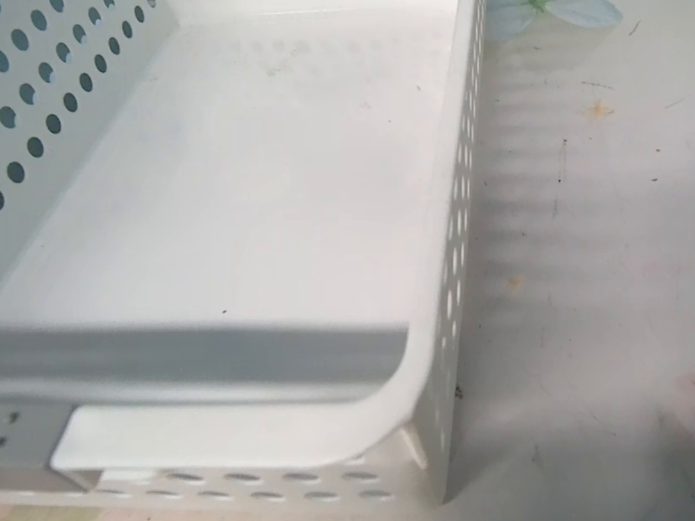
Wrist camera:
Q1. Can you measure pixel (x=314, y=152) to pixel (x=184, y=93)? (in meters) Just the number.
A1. 0.098

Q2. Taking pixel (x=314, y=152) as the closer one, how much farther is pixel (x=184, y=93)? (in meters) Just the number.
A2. 0.057

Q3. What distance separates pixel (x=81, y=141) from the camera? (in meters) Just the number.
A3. 0.311

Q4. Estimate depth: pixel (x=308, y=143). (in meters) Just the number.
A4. 0.279

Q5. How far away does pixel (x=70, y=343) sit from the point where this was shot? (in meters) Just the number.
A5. 0.244

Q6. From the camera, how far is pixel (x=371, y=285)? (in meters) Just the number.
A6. 0.222

